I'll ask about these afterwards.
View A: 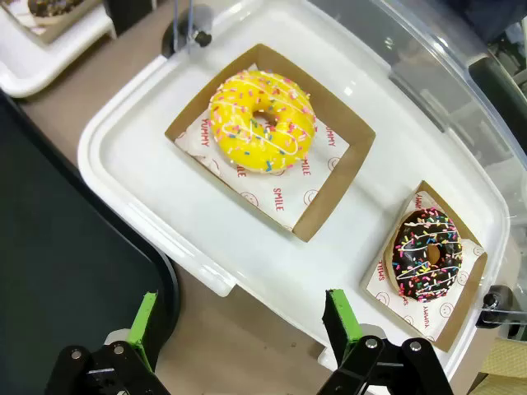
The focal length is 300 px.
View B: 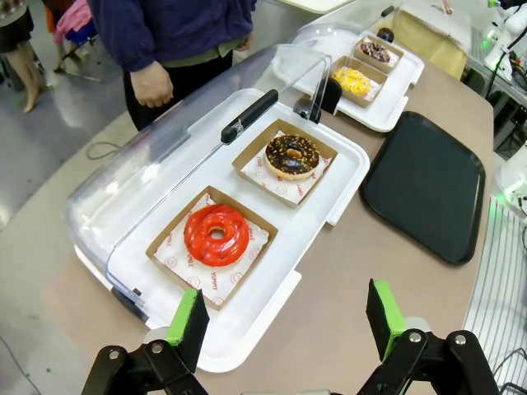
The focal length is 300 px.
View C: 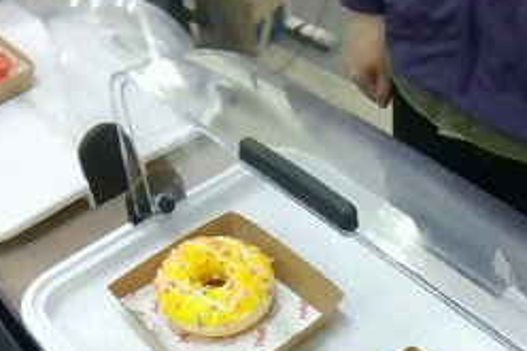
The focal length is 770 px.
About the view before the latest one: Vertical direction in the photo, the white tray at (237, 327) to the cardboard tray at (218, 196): up.
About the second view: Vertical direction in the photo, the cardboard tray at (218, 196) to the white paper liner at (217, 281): down.
